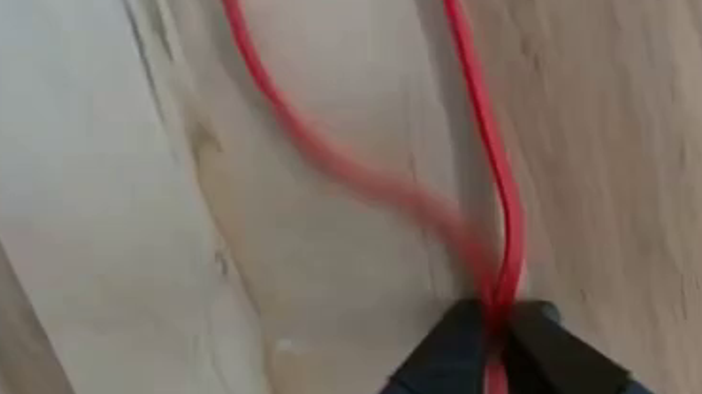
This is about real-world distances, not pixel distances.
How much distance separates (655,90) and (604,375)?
44 millimetres

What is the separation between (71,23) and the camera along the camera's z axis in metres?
0.098

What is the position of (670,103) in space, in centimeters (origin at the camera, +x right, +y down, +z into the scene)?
(4.8, -1.4, 8.7)

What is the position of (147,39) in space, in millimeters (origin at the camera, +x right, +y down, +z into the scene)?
(-29, -23, 97)

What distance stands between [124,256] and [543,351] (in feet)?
0.228

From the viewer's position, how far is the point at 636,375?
100 mm

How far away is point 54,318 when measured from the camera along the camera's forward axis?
11.3 cm

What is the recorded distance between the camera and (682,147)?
89 mm

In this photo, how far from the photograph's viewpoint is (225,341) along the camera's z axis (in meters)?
0.110

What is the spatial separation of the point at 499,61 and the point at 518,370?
0.146 feet

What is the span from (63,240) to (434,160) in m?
0.062

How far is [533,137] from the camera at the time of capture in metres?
0.092

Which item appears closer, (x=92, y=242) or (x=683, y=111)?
(x=683, y=111)

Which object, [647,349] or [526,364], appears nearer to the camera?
[526,364]

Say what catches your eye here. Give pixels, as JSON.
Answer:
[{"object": "red rubber band", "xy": [371, 107]}]

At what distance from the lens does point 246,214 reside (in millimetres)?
102

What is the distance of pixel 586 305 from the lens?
0.098 m
